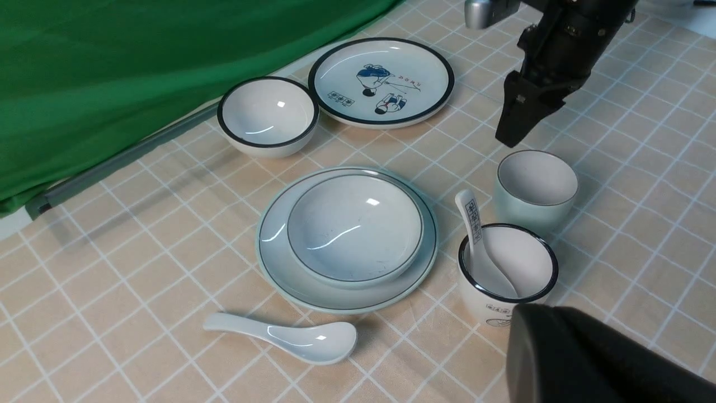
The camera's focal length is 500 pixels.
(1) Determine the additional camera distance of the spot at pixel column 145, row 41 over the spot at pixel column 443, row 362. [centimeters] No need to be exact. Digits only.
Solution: 15
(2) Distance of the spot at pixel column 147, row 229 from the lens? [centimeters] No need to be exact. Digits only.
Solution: 53
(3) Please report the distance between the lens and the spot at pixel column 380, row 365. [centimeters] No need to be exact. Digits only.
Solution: 43
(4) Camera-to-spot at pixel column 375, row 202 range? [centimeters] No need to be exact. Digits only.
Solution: 52
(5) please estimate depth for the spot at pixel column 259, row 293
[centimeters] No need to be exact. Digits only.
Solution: 48
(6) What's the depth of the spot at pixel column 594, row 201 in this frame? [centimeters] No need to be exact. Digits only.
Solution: 54
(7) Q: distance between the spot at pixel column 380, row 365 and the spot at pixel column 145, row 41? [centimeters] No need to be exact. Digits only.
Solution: 44
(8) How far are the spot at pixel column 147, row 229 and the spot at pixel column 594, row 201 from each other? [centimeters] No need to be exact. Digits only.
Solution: 47
